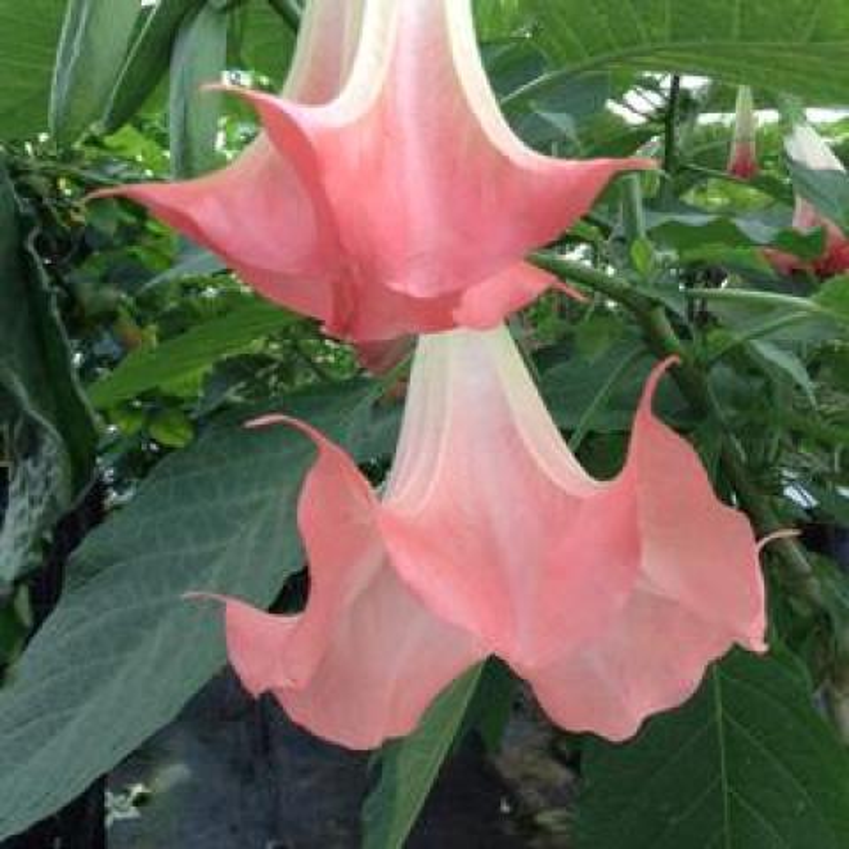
Input: What is the depth value of the stem at (699, 405) (inches)? A rough figure will do. Return JSON.
Output: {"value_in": 36}
Input: Can you tell me whether the large green leaf at (190, 352) or the flower tube at (503, 566) is closer to the camera? Return JSON.
Output: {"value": "flower tube"}
Input: Give the depth of the spot at (586, 515) relative to the camera. Use inches. A rough figure will do. Return JSON.
Output: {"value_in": 23}
Input: Which sits closer to the camera, the spot at (324, 508) or the spot at (828, 46), in this frame? Return JSON.
Output: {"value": "spot at (324, 508)"}
Input: I'd like the distance from the camera to the spot at (395, 232). Use inches. A rough figure will do. Return JSON.
Output: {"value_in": 21}
